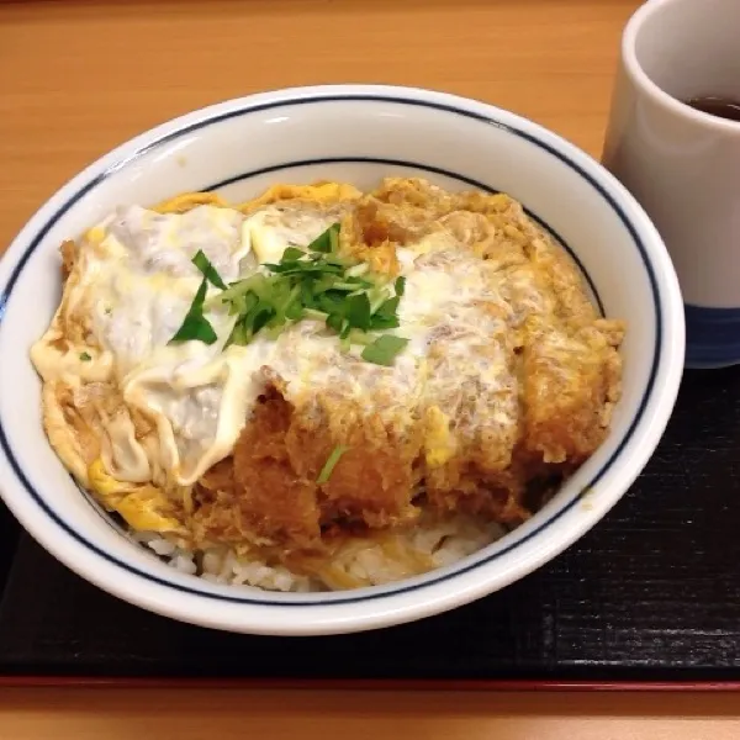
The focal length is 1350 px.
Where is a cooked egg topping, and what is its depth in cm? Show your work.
Position in the image: (215, 369)
Edges: (37, 364), (590, 320)
Span in the image = √((590 − 37)² + (364 − 320)²) = 555 px
Real span ≈ 13.7 cm
Distance from the camera = focal length × real span ÷ span in the image = 1350 × 13.7 ÷ 555 = 33.3 cm
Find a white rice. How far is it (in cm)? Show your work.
Position in the image: (350, 564)
Edges: (139, 542), (502, 534)
Span in the image = √((502 − 139)² + (542 − 534)²) = 363 px
Real span ≈ 8.8 cm
Distance from the camera = focal length × real span ÷ span in the image = 1350 × 8.8 ÷ 363 = 32.7 cm
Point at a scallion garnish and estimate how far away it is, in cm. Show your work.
Position in the image: (304, 300)
Edges: (195, 297), (400, 300)
Span in the image = √((400 − 195)² + (300 − 297)²) = 205 px
Real span ≈ 5.1 cm
Distance from the camera = focal length × real span ÷ span in the image = 1350 × 5.1 ÷ 205 = 33.6 cm
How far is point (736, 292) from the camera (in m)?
0.357
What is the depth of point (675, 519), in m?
0.344
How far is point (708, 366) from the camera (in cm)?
37.5
